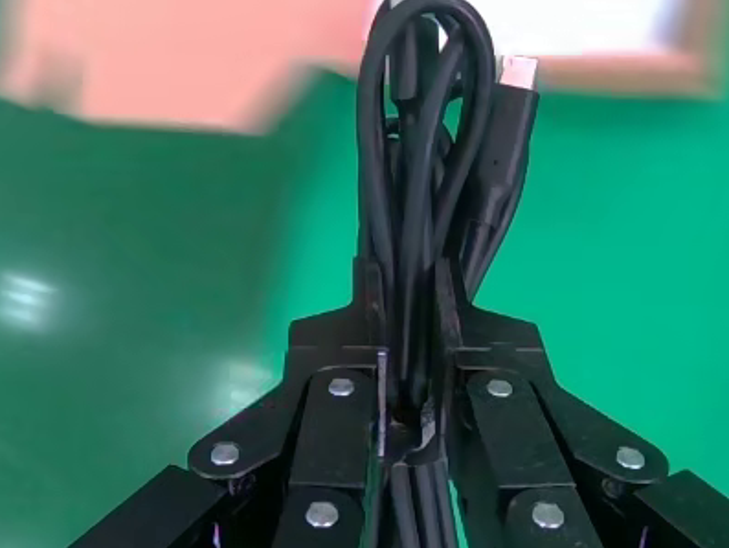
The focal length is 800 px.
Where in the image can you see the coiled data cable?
[426,133]

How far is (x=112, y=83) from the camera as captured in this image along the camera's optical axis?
44.1 cm

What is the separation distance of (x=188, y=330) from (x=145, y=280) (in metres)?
0.044

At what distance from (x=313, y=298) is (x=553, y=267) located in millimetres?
129

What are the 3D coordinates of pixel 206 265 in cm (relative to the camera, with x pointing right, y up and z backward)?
(-9.1, 0.5, -45.9)

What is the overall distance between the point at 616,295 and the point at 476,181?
0.222 m

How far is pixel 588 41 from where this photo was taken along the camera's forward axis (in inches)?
13.86

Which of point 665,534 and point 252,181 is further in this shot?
point 252,181

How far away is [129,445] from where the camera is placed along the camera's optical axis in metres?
0.486

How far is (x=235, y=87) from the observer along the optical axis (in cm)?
39.9

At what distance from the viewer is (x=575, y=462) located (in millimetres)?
108

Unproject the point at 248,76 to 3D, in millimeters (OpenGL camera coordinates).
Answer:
(-57, 97, -393)

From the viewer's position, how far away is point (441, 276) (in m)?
0.153

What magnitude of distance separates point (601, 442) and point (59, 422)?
46.9cm

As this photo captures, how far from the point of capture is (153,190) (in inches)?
18.85

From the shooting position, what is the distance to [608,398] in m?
0.357

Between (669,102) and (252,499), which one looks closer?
(252,499)

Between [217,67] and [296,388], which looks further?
[217,67]
